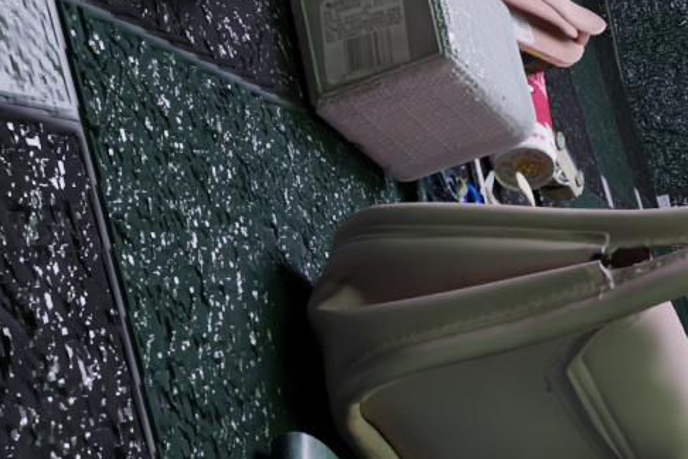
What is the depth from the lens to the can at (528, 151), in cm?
106.2
